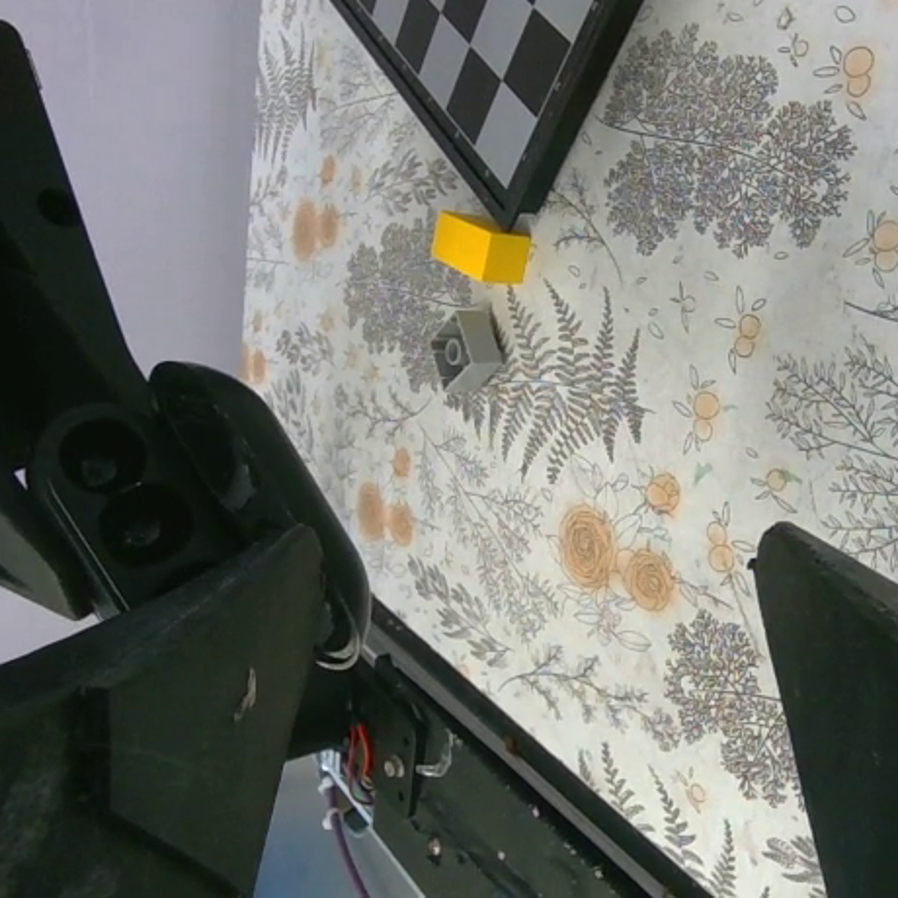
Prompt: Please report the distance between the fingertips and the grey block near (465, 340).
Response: 29.0 cm

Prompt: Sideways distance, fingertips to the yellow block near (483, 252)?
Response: 2.9 cm to the left

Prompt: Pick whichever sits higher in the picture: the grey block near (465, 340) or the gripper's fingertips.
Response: The grey block near (465, 340)

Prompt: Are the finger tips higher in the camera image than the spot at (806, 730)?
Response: Yes

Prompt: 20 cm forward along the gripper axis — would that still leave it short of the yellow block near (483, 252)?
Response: Yes

